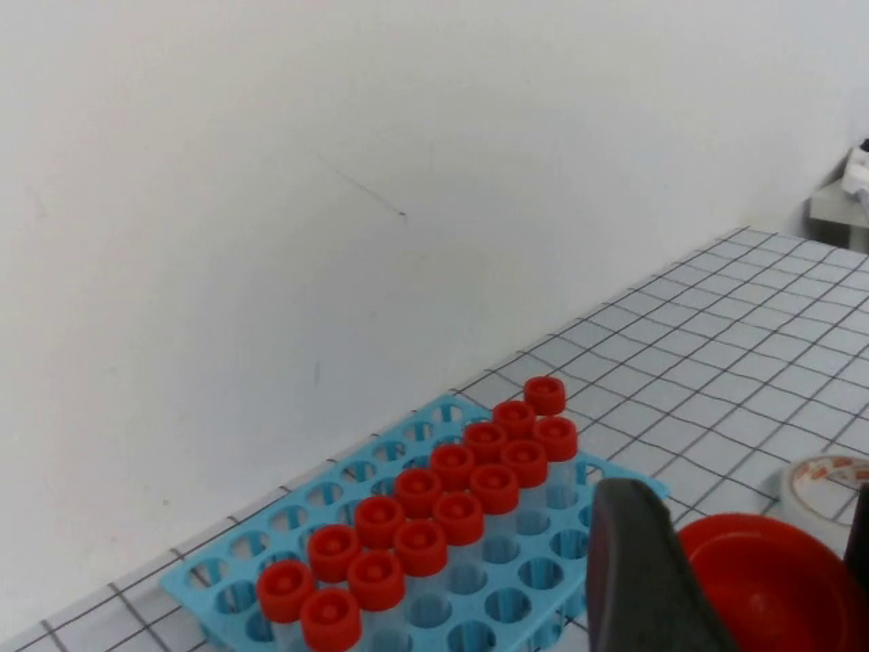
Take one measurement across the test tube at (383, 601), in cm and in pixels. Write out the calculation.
Real span ≈ 2.2 cm
Opposite edges: (358, 604), (402, 599)
Span in the image = √((402 - 358)² + (604 - 599)²) = 44 px
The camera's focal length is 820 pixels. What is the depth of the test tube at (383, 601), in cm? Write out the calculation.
Depth = focal length × real span / span in the image = 820 × 2.2 / 44 = 41.0 cm
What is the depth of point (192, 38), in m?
0.493
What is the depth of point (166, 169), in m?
0.510
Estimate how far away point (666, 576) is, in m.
0.085
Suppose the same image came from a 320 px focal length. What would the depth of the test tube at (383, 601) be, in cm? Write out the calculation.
Depth = focal length × real span / span in the image = 320 × 2.2 / 44 = 16.0 cm
